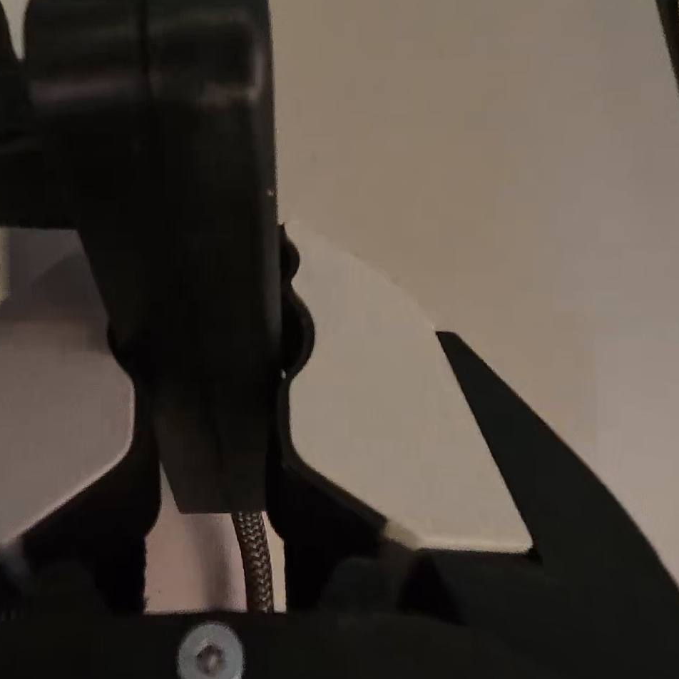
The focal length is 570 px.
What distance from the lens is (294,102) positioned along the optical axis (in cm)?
21.4

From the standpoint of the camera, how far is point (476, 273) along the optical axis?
25.7cm

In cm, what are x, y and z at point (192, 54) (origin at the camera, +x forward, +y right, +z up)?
(4.9, -1.4, 2.7)

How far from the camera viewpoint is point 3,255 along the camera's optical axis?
16.2 cm

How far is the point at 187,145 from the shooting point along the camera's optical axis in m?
0.05

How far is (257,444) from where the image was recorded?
9.9cm

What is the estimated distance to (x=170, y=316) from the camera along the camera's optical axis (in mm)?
74

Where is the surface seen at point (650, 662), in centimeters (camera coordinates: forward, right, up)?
(6.6, 2.7, -2.9)

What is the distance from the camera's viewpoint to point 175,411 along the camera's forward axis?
9.0 centimetres

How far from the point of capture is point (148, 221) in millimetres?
60

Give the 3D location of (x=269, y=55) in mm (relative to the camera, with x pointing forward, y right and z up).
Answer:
(52, -7, 28)

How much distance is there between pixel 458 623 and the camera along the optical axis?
65 mm
